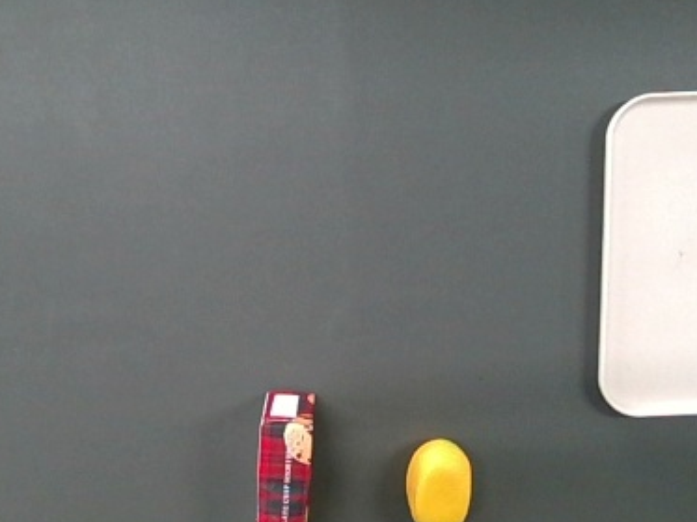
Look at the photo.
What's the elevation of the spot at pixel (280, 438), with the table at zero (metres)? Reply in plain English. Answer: Relative to the table, the height of the spot at pixel (280, 438) is 0.086 meters.
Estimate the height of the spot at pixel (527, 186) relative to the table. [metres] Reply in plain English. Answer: Measured up from the table, the spot at pixel (527, 186) is at 0.000 meters.
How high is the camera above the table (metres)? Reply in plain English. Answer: The camera is 0.613 meters above the table.
